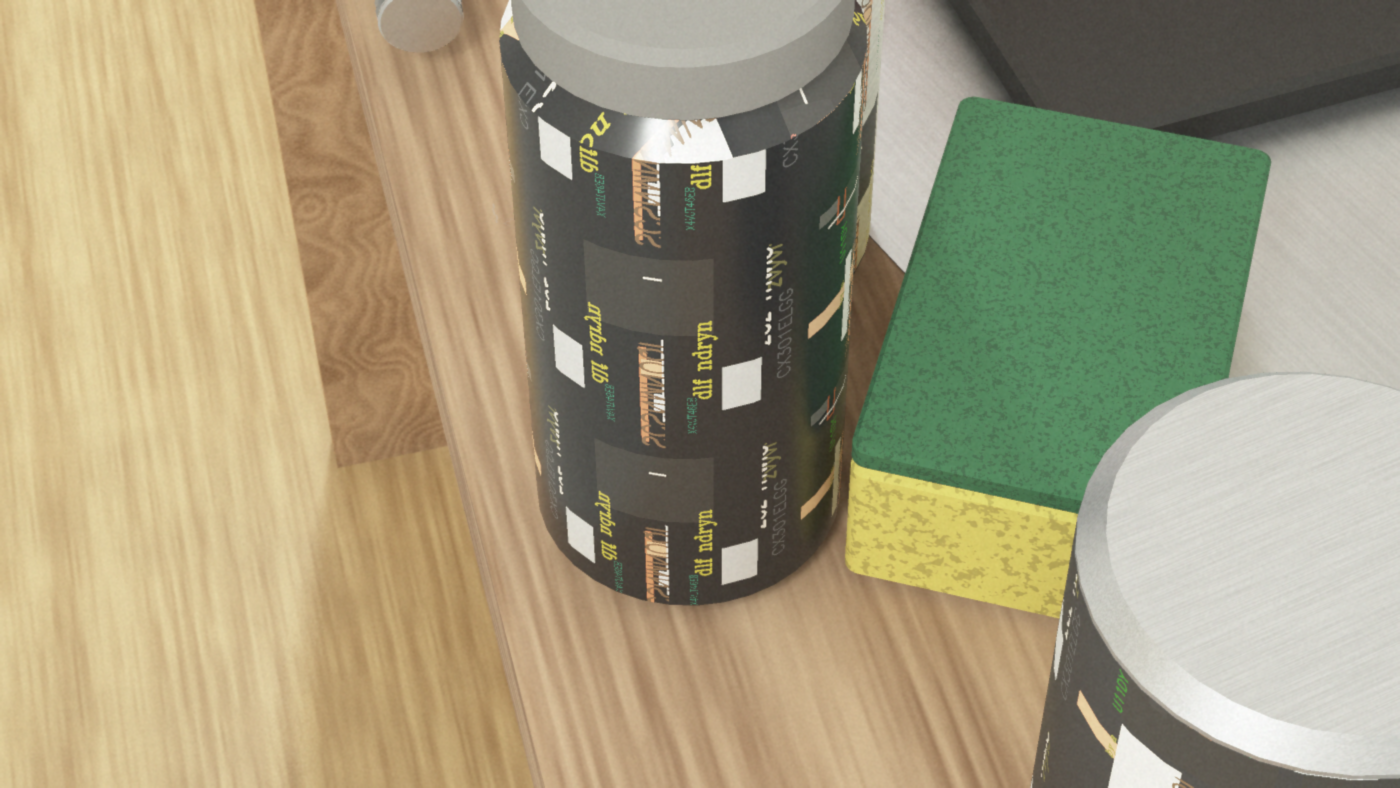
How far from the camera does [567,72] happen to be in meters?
0.406

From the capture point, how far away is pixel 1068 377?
0.490 meters

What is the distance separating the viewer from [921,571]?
1.646 ft

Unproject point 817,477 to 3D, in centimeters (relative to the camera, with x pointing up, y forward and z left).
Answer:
(-1.6, 48.8, -2.2)

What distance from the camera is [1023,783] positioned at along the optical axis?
0.479 metres

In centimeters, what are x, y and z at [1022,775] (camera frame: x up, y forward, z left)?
(-7.1, 48.1, -6.0)

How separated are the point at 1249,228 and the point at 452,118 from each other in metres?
0.188

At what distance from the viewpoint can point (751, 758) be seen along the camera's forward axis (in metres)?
0.483

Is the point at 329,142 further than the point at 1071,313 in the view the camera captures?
Yes

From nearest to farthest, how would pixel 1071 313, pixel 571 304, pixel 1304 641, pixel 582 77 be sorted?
pixel 1304 641
pixel 582 77
pixel 571 304
pixel 1071 313

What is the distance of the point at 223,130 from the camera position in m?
1.544

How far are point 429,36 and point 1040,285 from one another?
0.530 feet

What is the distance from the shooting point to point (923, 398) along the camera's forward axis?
48.7 cm

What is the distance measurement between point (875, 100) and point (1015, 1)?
8.9 cm

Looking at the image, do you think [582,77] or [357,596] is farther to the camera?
[357,596]

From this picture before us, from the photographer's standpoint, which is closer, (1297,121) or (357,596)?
(1297,121)

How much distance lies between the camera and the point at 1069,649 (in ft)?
1.280

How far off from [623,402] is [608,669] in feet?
0.215

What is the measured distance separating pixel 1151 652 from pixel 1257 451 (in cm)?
4.1

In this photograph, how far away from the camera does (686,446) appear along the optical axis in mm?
462

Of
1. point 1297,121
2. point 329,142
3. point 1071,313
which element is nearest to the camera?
point 1071,313

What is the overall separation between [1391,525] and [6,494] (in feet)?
3.579

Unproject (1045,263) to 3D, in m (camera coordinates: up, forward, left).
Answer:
(0.026, 0.510, -0.068)
